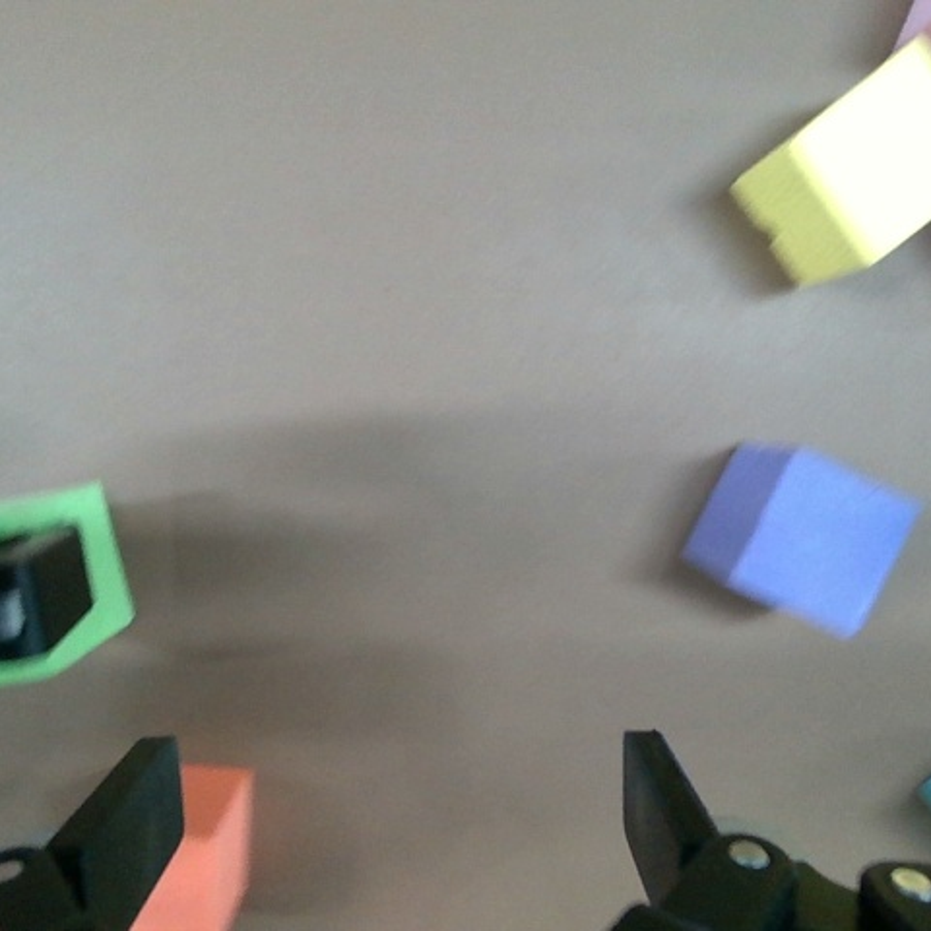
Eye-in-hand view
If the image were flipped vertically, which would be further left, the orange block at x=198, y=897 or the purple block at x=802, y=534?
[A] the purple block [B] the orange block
B
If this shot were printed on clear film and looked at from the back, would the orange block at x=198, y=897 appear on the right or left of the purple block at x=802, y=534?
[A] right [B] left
A
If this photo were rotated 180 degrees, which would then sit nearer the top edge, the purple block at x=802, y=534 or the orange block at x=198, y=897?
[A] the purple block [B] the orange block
B
